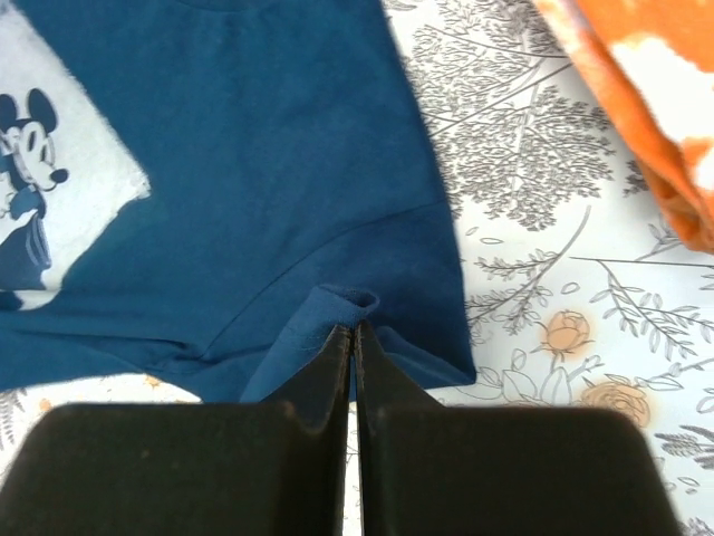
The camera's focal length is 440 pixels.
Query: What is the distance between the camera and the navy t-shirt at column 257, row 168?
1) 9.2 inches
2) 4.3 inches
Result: 1
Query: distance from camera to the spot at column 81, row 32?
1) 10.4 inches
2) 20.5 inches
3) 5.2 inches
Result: 1
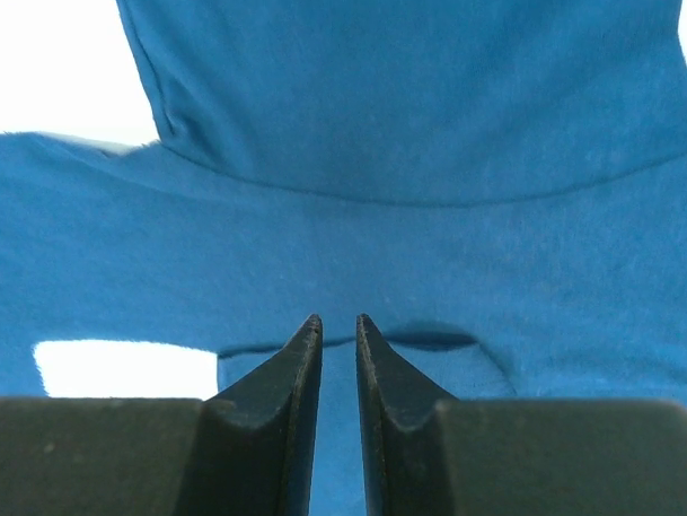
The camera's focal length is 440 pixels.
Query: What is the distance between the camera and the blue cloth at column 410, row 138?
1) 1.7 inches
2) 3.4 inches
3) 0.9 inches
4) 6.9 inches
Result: 4
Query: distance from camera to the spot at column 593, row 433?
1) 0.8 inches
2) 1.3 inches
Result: 2
